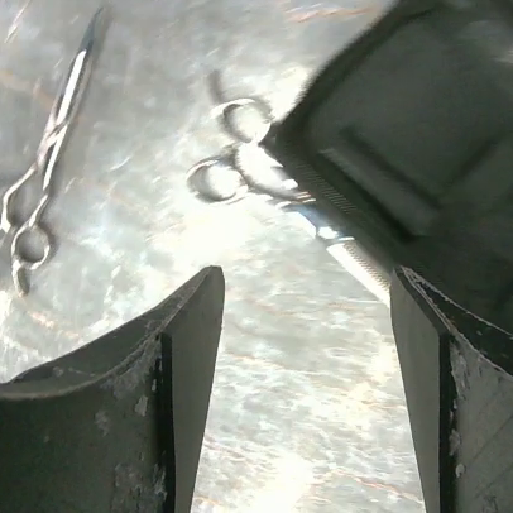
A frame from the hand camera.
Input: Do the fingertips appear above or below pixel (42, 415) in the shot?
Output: In the shot, the fingertips are above pixel (42, 415).
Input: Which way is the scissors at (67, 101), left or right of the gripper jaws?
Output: Left!
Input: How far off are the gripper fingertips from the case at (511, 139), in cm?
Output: 12.4 centimetres.
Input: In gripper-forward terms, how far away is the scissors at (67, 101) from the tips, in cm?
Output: The scissors at (67, 101) is 14.1 centimetres ahead.
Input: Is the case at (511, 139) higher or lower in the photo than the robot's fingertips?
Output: In the photo, the case at (511, 139) appears higher than the robot's fingertips.
